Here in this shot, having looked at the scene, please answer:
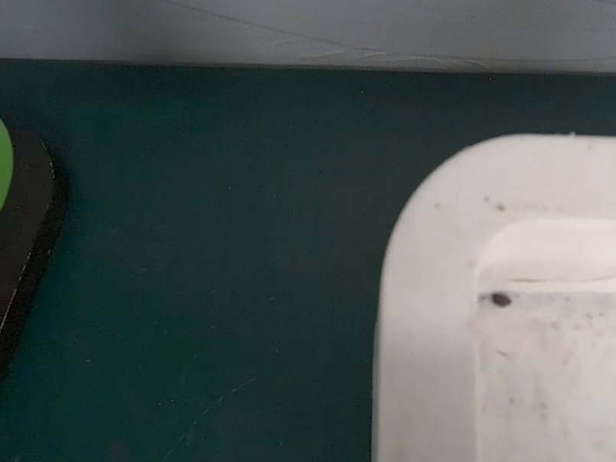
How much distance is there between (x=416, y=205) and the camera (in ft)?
0.282

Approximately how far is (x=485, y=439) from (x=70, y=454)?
1.033 feet

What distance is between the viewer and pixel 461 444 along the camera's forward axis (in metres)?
0.072

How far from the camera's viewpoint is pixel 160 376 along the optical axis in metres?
0.357

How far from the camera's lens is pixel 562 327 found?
10.1cm

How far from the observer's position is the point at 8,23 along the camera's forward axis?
1.461ft

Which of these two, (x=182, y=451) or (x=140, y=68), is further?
(x=140, y=68)

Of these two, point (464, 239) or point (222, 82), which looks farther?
point (222, 82)

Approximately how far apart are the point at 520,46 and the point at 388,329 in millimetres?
377

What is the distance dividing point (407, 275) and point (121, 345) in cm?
32.0

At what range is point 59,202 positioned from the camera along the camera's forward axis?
40.5cm

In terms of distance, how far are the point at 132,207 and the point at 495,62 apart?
11.72 inches

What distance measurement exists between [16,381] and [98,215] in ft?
0.356

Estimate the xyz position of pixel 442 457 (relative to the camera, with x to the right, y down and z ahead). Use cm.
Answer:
(2.0, 3.1, 7.3)

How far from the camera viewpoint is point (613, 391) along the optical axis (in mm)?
96

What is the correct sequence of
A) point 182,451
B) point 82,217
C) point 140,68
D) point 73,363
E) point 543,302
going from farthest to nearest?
point 140,68
point 82,217
point 73,363
point 182,451
point 543,302

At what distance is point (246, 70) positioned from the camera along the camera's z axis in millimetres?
435

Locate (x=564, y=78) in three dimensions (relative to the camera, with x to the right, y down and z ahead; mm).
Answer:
(214, -120, 392)

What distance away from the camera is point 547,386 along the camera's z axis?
0.098 meters

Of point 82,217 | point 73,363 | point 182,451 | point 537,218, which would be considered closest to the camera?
point 537,218

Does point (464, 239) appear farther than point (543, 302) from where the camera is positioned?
No

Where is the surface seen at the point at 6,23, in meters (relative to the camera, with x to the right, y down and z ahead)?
(-0.217, -0.146, 0.446)
